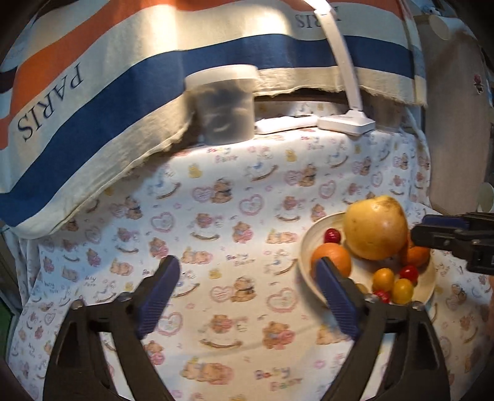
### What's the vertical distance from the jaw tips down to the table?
I'd estimate 0.093 m.

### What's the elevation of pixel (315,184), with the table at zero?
Its height is 0.067 m.

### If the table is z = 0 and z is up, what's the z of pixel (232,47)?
It's 0.303 m up.

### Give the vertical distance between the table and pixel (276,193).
Its height is 0.064 m.

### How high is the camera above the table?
The camera is at 0.186 m.

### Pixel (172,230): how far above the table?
It's 0.041 m up.

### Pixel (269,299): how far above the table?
It's 0.000 m up.

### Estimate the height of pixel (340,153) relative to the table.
Its height is 0.113 m.

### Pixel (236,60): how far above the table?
Its height is 0.277 m.

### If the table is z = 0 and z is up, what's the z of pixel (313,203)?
Its height is 0.033 m.

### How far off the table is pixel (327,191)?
Its height is 0.049 m.

